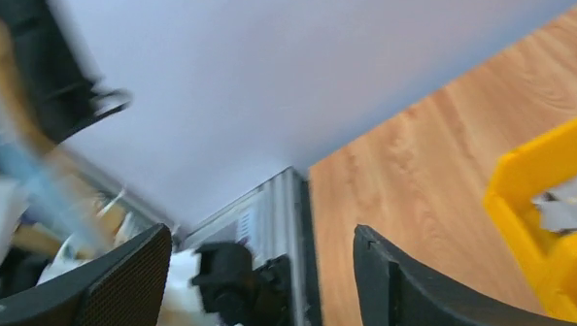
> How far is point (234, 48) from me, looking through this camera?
Maybe 0.663 m.
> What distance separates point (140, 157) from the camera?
Close to 0.784 m.
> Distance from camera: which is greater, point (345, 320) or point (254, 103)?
The more distant is point (254, 103).
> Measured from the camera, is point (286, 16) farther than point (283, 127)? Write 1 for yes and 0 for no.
0
